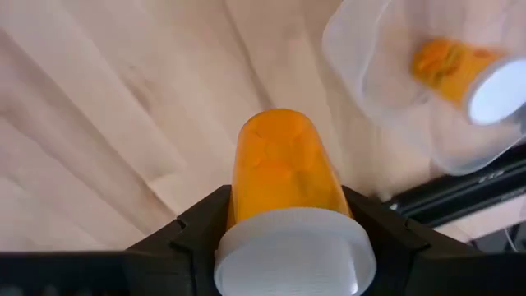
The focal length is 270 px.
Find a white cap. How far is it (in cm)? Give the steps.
Pixel: (297, 251)
Edge pixels: (217, 251), (372, 251)
Size in the image = 372 − 217 = 155 px
True size ≈ 4.1 cm
Distance = focal length × true size / size in the image = 270 × 4.1 / 155 = 7.1 cm
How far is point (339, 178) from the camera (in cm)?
29.8
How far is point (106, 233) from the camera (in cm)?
28.9
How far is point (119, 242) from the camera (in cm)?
29.8
